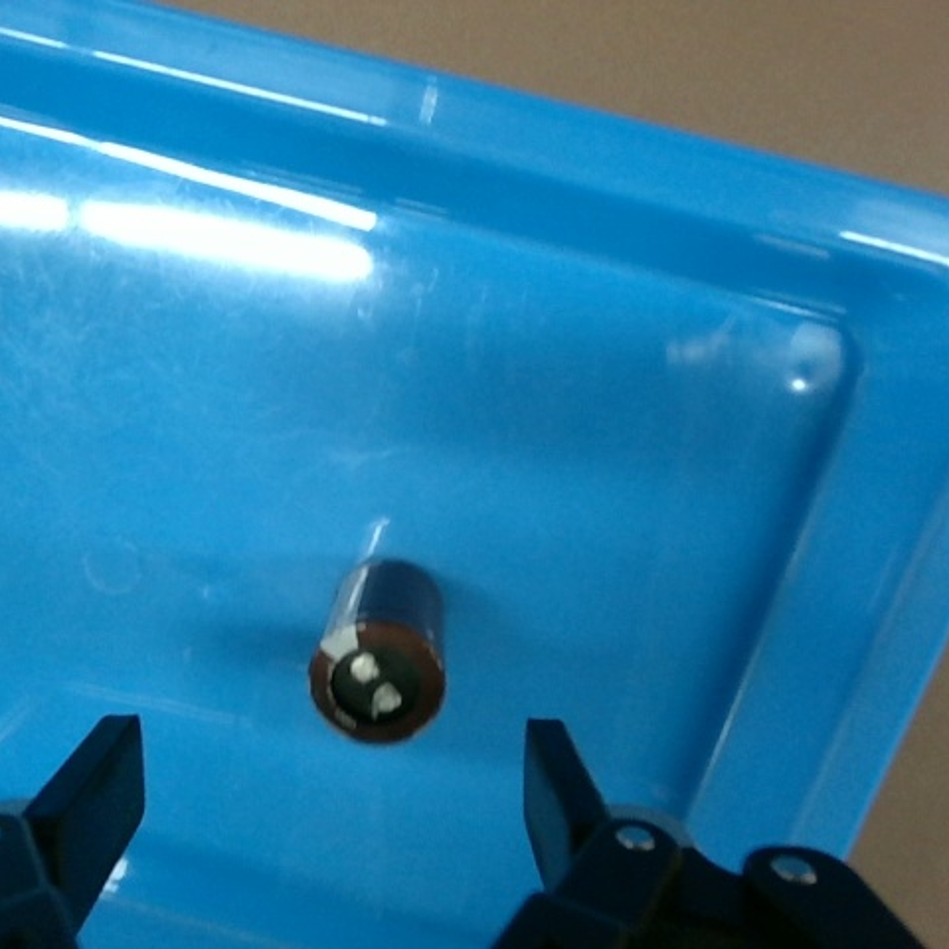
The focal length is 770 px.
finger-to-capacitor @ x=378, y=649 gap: 29 millimeters
